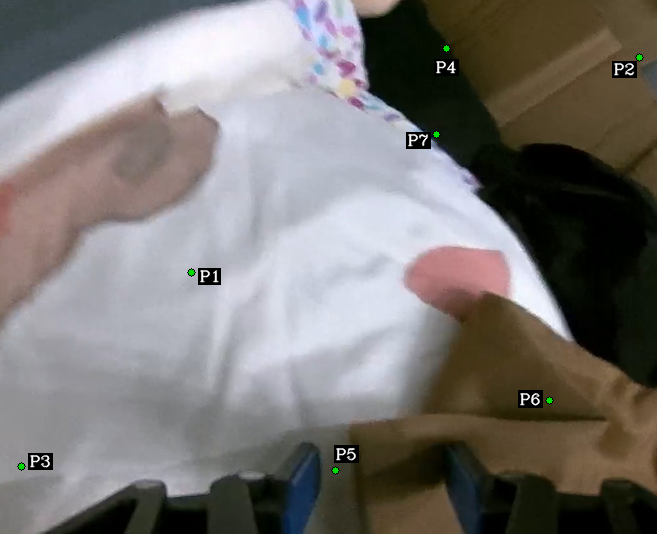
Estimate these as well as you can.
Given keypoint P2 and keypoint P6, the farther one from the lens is keypoint P2.
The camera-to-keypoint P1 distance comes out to 17.3 centimeters.
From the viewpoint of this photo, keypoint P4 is 41.7 centimeters away.
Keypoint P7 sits 39.6 centimeters from the camera.
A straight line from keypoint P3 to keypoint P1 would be 9.5 centimeters long.
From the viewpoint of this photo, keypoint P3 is 13.1 centimeters away.
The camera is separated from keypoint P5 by 16.2 centimeters.
